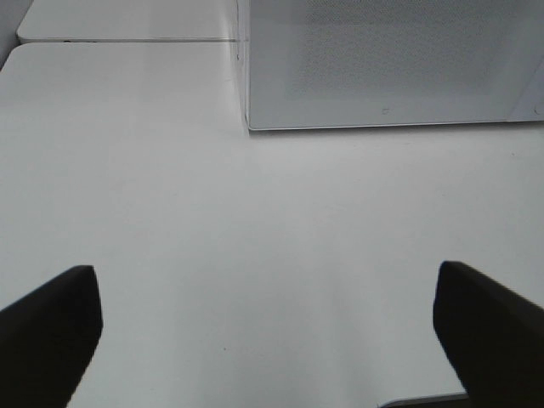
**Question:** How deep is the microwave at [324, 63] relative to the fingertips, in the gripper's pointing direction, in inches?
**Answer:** Something like 14.9 in.

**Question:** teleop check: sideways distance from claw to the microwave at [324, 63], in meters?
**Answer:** 0.065 m to the right to line up with the microwave at [324, 63].

